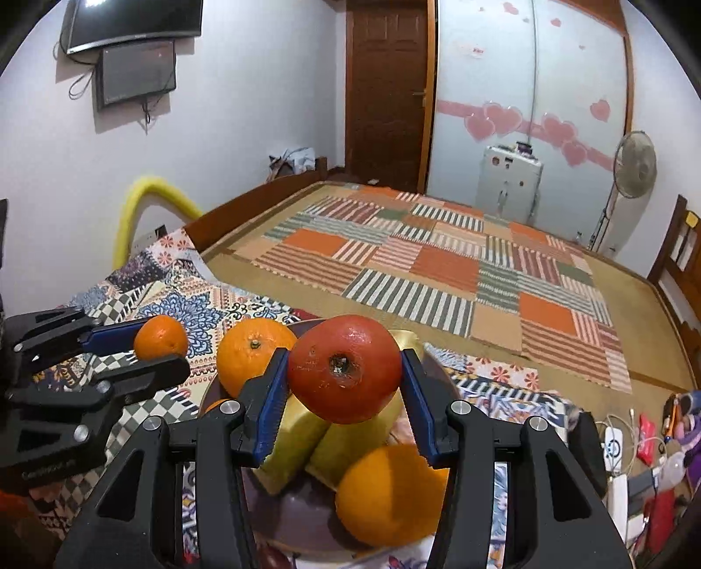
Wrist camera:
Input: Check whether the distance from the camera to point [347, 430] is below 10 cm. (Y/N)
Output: N
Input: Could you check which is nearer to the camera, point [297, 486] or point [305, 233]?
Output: point [297, 486]
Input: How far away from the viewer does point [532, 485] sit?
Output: about 4.2 cm
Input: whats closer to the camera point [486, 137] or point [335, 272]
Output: point [335, 272]
